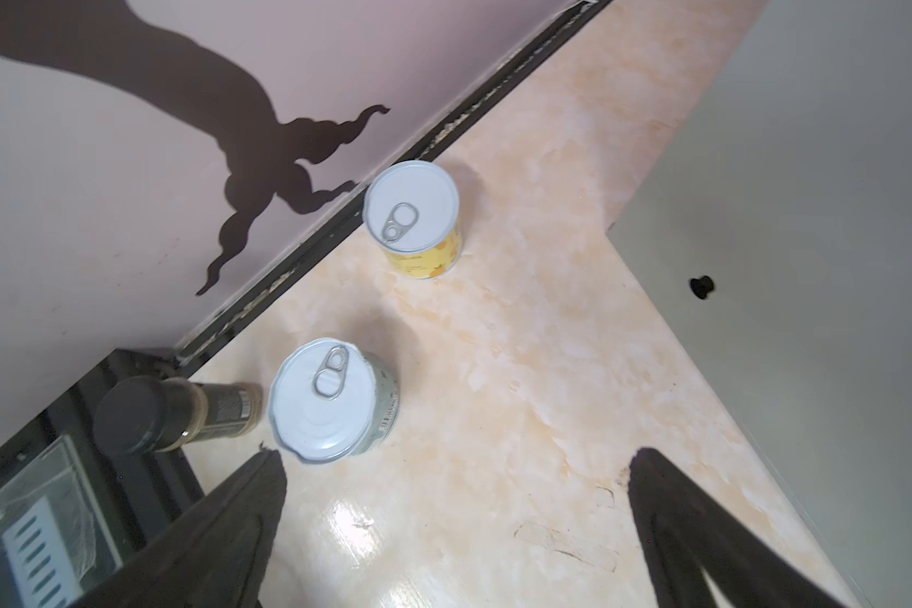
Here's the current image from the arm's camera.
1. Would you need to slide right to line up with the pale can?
no
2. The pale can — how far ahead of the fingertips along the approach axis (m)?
0.118 meters
